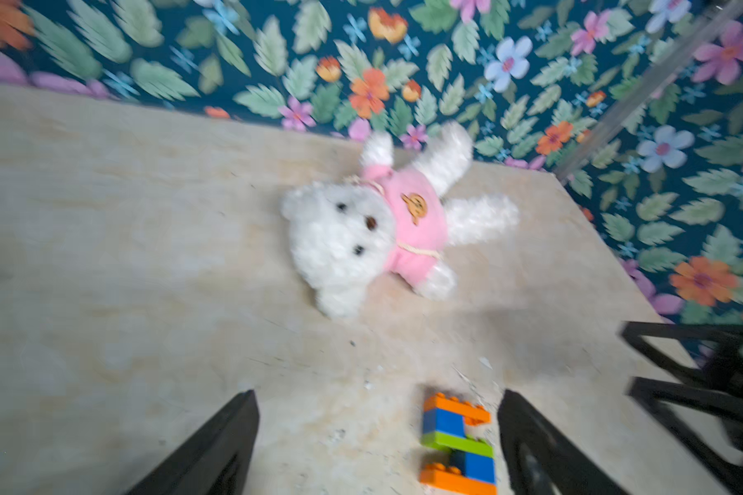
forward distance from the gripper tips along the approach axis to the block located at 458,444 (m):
0.097
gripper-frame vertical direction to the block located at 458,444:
down
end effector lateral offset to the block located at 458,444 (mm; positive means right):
74
